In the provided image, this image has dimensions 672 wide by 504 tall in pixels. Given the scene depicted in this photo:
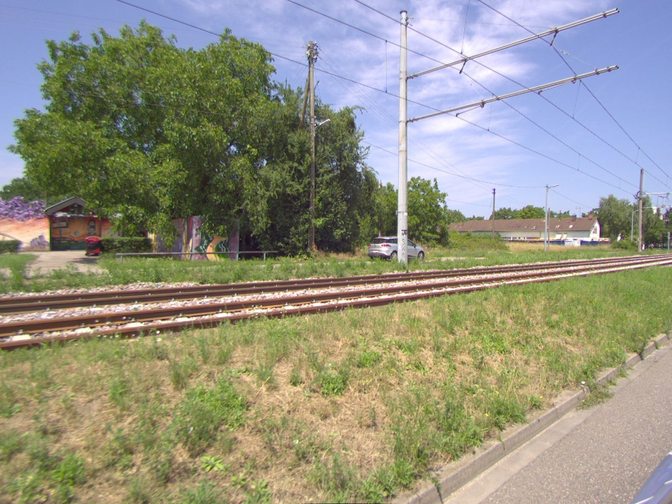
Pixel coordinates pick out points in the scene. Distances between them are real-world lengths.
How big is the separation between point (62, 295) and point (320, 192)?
15848mm

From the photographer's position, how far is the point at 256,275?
12.1m

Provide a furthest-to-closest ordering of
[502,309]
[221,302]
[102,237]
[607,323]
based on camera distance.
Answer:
[102,237]
[221,302]
[607,323]
[502,309]

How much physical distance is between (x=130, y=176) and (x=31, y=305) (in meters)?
15.1

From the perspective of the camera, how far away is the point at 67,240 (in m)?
40.0

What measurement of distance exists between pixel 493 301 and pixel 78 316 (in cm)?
592

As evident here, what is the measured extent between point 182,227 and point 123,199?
11.4ft

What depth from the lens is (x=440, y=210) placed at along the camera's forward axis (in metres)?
47.7

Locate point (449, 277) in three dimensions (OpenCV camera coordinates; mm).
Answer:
(3786, 807, 13790)

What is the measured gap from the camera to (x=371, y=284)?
10820 mm

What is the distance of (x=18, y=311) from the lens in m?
6.57

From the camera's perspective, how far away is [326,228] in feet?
78.6

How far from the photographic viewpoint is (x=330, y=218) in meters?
23.5

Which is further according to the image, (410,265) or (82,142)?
(82,142)

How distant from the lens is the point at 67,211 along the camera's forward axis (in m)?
39.9

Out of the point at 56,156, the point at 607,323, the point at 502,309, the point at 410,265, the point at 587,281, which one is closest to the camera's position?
the point at 502,309

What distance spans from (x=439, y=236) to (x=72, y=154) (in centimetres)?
4378

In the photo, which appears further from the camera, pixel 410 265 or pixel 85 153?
pixel 85 153

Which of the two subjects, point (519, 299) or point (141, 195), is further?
point (141, 195)

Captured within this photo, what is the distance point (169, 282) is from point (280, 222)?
1246cm

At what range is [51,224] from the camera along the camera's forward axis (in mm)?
39387

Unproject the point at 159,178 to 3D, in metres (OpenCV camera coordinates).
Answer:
(-8.86, -3.57, 21.15)

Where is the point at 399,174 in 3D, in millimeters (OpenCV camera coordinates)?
(2554, -3037, 16757)
